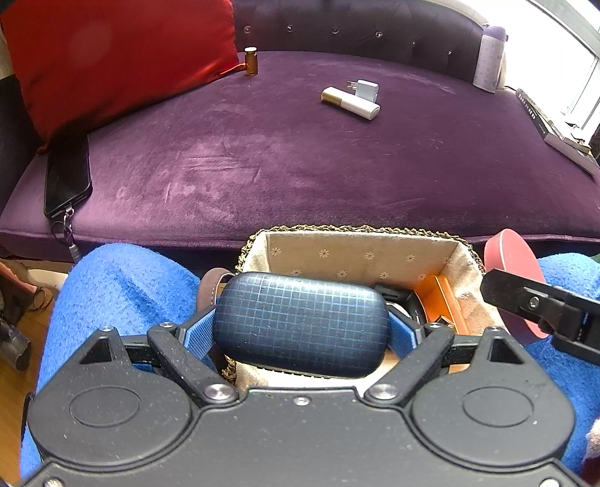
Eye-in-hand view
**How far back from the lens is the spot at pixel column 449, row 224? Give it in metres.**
0.279 m

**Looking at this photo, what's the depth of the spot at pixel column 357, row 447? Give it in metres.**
0.043 m

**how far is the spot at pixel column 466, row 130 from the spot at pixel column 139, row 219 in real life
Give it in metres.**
0.478 m

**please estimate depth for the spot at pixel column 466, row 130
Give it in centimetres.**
37.3 cm

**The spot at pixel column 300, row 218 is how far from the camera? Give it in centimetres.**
26.8 cm

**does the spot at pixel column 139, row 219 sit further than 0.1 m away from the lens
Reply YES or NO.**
YES

